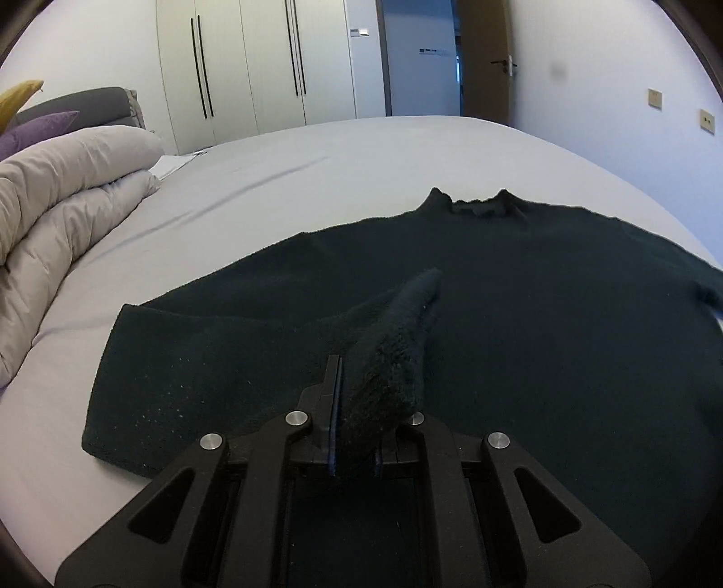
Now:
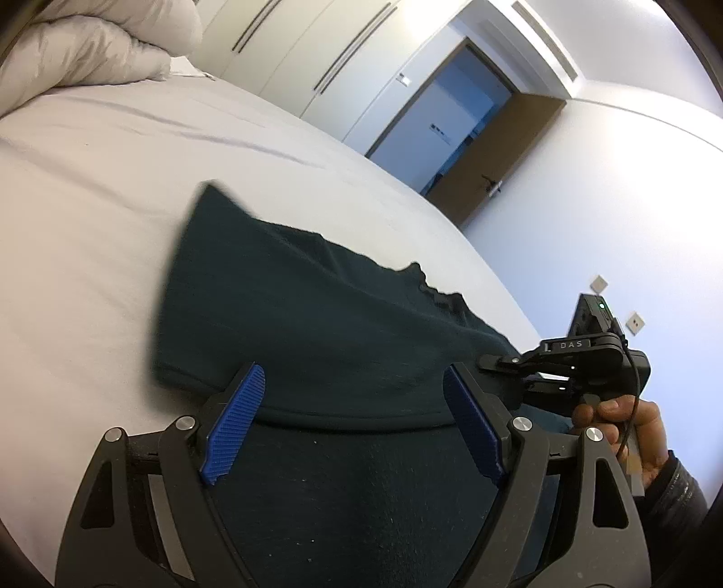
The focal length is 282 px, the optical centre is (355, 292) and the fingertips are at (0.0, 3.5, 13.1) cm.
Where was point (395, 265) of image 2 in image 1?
[414, 204]
